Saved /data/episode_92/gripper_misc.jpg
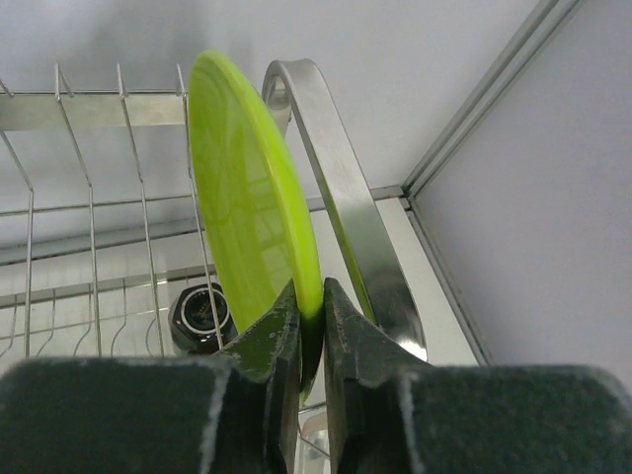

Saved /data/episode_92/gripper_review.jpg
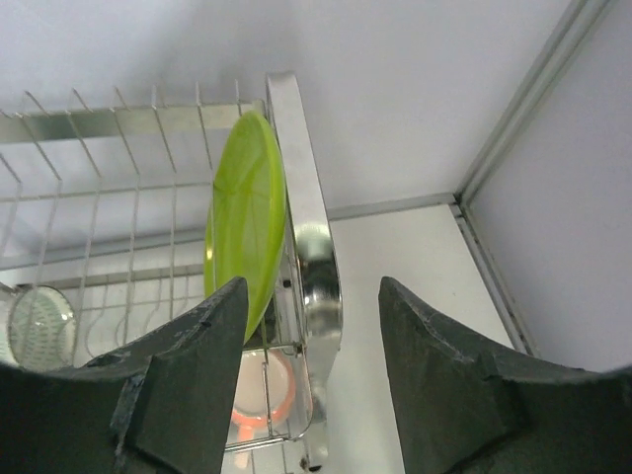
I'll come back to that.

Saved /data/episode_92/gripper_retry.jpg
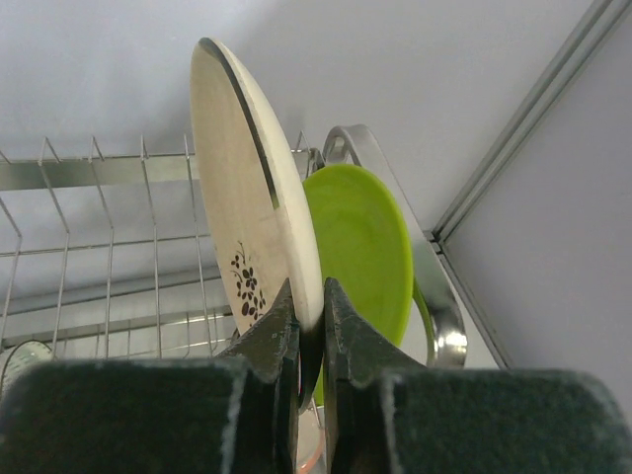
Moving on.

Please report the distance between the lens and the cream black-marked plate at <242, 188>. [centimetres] 20.4 cm
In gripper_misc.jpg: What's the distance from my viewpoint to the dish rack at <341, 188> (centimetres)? 16.9 cm
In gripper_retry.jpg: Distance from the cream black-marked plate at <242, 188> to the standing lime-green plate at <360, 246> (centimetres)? 7.6 cm
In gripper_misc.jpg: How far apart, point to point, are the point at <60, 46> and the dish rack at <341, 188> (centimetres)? 29.9 cm
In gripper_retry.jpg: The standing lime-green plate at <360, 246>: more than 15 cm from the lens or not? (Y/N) Y
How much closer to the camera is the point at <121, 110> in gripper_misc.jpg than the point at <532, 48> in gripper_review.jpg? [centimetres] 27.4 cm
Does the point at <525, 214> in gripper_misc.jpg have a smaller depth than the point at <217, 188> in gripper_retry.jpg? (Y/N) N
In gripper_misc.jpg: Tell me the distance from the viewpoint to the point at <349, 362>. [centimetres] 7.3 cm
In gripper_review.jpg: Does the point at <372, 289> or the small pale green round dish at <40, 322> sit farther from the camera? The point at <372, 289>
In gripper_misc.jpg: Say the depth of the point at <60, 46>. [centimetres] 31.5 cm
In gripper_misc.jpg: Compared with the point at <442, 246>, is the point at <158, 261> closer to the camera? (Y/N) Y
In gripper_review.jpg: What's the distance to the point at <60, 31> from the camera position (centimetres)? 36.1 cm
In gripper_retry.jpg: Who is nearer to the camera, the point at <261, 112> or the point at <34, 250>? The point at <261, 112>
